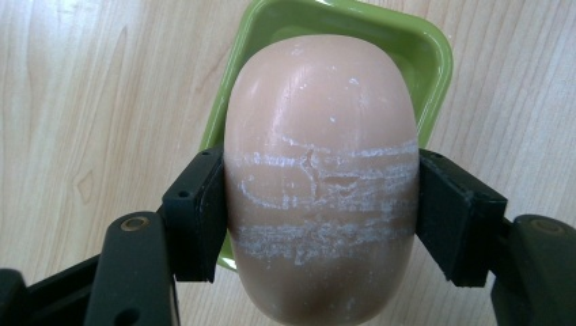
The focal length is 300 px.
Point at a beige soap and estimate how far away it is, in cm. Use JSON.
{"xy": [321, 146], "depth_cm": 6.5}
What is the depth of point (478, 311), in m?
0.148
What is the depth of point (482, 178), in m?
0.145
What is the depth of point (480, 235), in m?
0.063
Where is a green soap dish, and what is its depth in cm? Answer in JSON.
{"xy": [276, 19], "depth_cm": 12.9}
